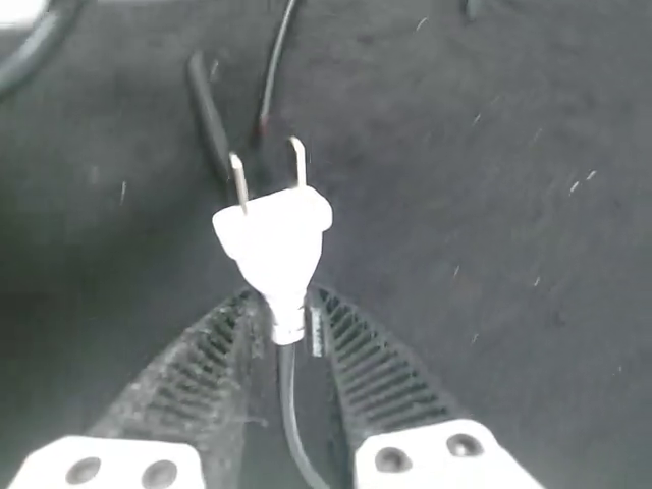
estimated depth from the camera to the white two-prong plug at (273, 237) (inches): 4.5
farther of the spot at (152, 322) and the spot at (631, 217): spot at (631, 217)
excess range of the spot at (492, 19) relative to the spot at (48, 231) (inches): 1.5
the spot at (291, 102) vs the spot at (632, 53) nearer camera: spot at (291, 102)
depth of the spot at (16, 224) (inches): 6.2
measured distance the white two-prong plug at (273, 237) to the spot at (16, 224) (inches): 4.0
